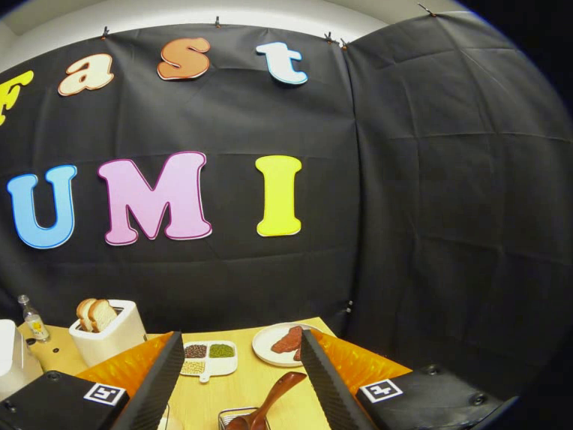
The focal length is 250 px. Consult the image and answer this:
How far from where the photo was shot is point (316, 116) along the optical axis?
89.7cm

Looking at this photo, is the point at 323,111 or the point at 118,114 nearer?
the point at 118,114

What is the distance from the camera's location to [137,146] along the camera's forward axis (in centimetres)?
63.3

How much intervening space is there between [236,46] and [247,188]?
0.700 m

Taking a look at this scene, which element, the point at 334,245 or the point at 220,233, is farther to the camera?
the point at 334,245

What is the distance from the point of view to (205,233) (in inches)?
28.92

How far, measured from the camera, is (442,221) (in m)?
0.708

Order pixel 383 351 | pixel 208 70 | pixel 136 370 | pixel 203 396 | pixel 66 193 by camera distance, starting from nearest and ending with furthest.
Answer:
pixel 136 370 < pixel 203 396 < pixel 66 193 < pixel 208 70 < pixel 383 351

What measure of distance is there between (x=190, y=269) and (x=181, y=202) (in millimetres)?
249

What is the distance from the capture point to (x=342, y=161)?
3.099 feet

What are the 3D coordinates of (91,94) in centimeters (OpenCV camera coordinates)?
(-64.9, -51.1, 53.5)

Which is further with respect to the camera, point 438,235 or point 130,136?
point 438,235

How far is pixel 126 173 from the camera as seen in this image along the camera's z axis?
24.54 inches

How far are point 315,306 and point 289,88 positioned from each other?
39.31 inches

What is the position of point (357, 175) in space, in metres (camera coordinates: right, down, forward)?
(0.305, -0.190, 0.978)

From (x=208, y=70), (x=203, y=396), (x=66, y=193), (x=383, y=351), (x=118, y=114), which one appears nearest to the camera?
(x=203, y=396)

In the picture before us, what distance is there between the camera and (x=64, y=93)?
1.550ft

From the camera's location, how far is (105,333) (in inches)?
13.63

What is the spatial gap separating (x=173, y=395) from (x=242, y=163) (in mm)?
784

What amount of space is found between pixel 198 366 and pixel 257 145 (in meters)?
0.784

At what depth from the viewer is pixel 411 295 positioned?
2.534 feet

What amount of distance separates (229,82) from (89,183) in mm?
639

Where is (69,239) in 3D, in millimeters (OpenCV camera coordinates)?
(-700, 83, 543)
